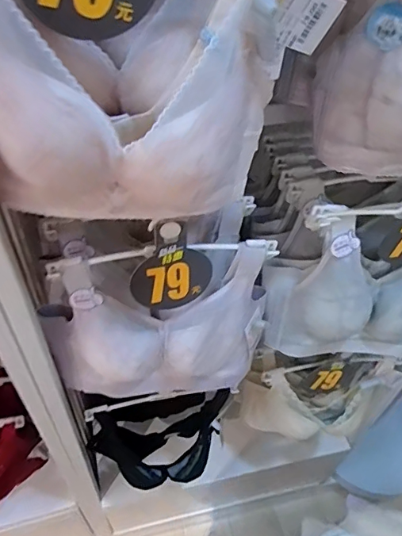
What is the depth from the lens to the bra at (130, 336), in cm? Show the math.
Edges: (41, 328), (265, 300)
Actual size across the line of sight: about 31.0 cm
Size in pixels = sqrt((265 - 41)^2 + (328 - 300)^2) = 226 px
Focal length: about 460 px
Depth = focal length * actual size / size in pixels = 460 * 31.0 / 226 = 63.1 cm
